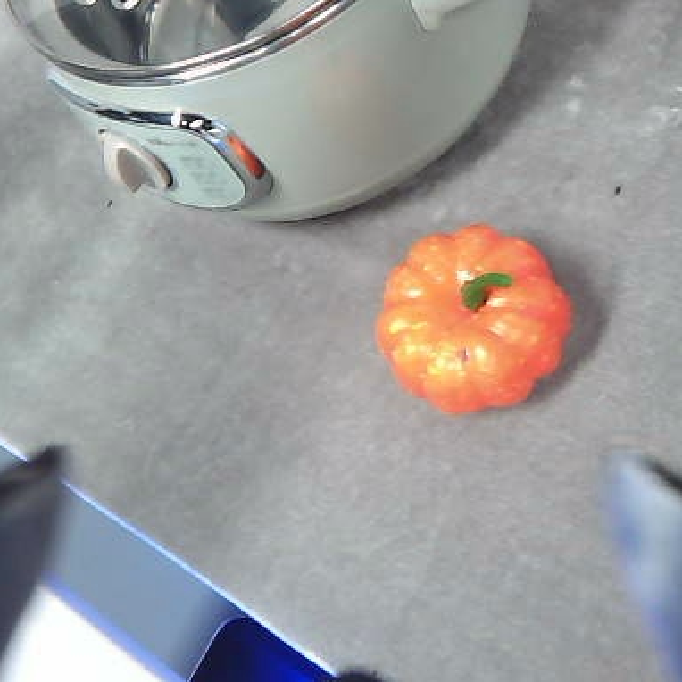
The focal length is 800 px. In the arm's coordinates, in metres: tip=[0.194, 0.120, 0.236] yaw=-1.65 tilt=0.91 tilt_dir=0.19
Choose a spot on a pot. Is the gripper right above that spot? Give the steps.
Pot: at (268, 52)
Spot straight below the gripper: (513, 630)
Gap right in the image ≈ -0.060 m
Gap up in the image ≈ 0.197 m
Image right, in the arm's axes = (cos(yaw), sin(yaw)) = (cos(-1.65), sin(-1.65)) = (-0.079, -0.997)
Image up, in the arm's axes = (-sin(yaw), cos(yaw)) = (0.997, -0.079)
Move = gap right · image right + gap up · image up = -0.060 · (-0.079, -0.997) + 0.197 · (0.997, -0.079) = (0.201, 0.044) m
New position = tip + move = (0.194, 0.120) + (0.201, 0.044) = (0.395, 0.164) m
Distance to move = √(0.201² + 0.044²) = 0.206 m
Lined up (within 0.02 m)? 0.206 ≥ 0.02, so no
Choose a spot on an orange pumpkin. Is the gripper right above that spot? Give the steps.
Orange pumpkin: at (475, 320)
Spot straight below the gripper: (513, 630)
Gap right in the image ≈ 0.001 m
Gap up in the image ≈ 0.112 m
Image right, in the arm's axes = (cos(yaw), sin(yaw)) = (cos(-1.65), sin(-1.65)) = (-0.079, -0.997)
Image up, in the arm's axes = (-sin(yaw), cos(yaw)) = (0.997, -0.079)
Move = gap right · image right + gap up · image up = 0.001 · (-0.079, -0.997) + 0.112 · (0.997, -0.079) = (0.112, -0.010) m
New position = tip + move = (0.194, 0.120) + (0.112, -0.010) = (0.306, 0.110) m
Distance to move = √(0.112² + (-0.010)²) = 0.112 m
Lined up (within 0.02 m)? 0.112 ≥ 0.02, so no
